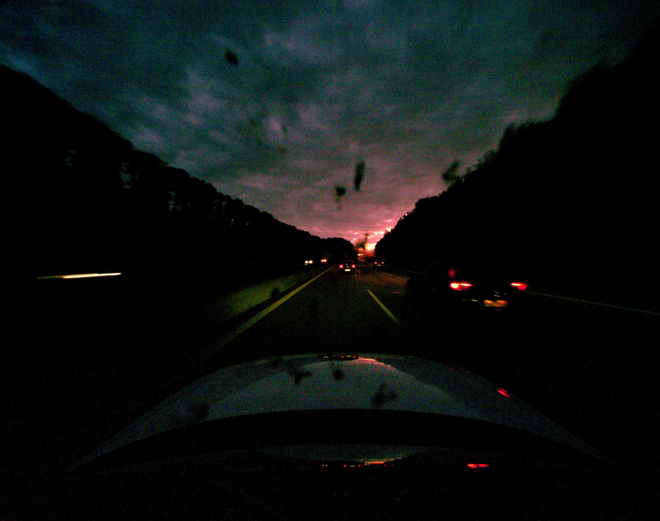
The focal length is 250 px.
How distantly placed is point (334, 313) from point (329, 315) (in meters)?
0.29

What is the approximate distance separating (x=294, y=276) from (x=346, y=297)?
22.5ft

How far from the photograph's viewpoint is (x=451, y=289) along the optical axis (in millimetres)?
5424

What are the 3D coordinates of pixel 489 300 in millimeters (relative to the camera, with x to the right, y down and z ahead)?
(2685, 702, 4272)

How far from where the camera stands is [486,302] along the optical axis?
4.30 m

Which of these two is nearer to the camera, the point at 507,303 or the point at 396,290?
the point at 507,303

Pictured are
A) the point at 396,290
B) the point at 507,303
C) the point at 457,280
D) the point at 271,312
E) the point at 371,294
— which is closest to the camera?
the point at 507,303

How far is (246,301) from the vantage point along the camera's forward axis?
7.75m

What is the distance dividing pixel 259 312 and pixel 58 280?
2360 cm

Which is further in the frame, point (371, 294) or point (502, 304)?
point (371, 294)

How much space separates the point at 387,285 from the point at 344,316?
8250 millimetres

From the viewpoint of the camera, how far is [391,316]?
656 cm

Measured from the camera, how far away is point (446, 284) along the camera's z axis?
18.8 feet

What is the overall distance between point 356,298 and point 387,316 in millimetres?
3092

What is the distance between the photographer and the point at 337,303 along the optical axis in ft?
27.9

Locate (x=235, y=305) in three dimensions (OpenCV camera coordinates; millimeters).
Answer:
(-2795, 1295, 6982)

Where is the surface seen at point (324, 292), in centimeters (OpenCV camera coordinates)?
(-48, 154, 1143)

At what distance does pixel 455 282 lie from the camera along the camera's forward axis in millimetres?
5366

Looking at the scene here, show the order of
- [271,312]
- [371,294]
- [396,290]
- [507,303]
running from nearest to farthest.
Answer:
[507,303], [271,312], [371,294], [396,290]

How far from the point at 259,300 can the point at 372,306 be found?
392 cm

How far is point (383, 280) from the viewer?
59.0ft

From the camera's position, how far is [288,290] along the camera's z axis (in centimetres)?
1244
